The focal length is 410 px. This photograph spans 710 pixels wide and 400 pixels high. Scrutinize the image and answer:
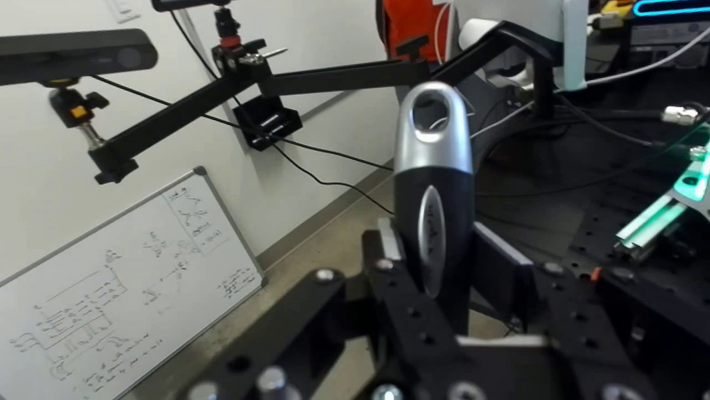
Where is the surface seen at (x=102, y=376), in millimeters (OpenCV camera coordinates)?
(-1018, 714, 1650)

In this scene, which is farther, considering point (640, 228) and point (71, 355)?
point (71, 355)

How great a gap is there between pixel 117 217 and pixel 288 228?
31.79 inches

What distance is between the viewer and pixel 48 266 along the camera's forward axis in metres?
1.415

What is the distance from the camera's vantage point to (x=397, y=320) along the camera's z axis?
0.311 ft

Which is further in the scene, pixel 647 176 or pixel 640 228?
pixel 647 176

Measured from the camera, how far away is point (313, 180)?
2125 mm

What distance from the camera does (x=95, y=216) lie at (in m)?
1.469

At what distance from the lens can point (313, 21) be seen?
5.875 ft

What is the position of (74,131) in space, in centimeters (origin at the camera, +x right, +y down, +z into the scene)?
(-92.0, -22.6, 134.1)

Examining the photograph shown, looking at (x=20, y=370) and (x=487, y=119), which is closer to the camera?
(x=487, y=119)

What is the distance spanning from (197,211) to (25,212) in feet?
1.869

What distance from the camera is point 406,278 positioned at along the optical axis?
0.116m

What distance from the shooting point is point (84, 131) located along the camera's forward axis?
41.9cm

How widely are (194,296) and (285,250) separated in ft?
1.687

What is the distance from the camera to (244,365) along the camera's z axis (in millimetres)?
88

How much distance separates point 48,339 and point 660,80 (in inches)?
76.53
